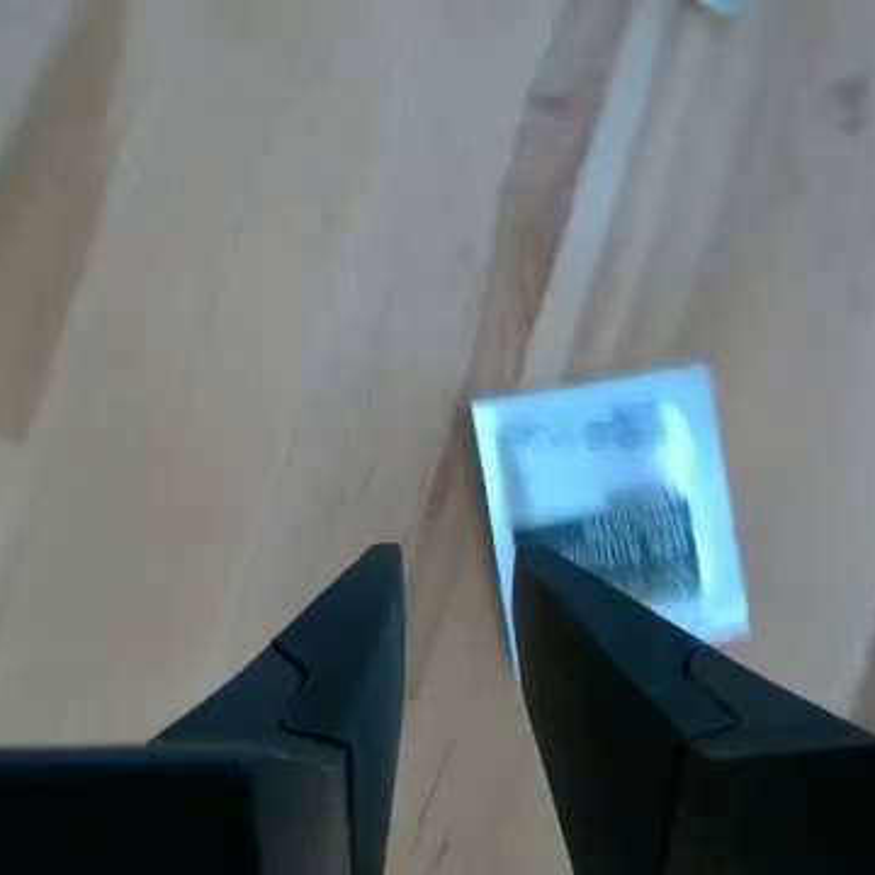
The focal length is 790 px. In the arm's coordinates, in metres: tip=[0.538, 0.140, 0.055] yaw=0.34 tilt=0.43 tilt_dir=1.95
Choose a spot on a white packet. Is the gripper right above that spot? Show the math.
White packet: pixel (603, 453)
Spot straight below the gripper: (444, 549)
Offset right in the picture: about 0.032 m
Offset up in the picture: about 0.019 m
Picture right, in the arm's axes = (cos(yaw), sin(yaw)) = (cos(0.34), sin(0.34)) = (0.943, 0.333)
Picture up, in the arm's axes = (-sin(yaw), cos(yaw)) = (-0.333, 0.943)
Move = offset right * picture right + offset up * picture up = 0.032 * (0.943, 0.333) + 0.019 * (-0.333, 0.943) = (0.024, 0.029) m
Goal = tip + move = (0.538, 0.140) + (0.024, 0.029) = (0.562, 0.169) m
Distance to move = sqrt(0.024^2 + 0.029^2) = 0.038 m
Lined up (within 0.02 m)? 0.038 >= 0.02, so no
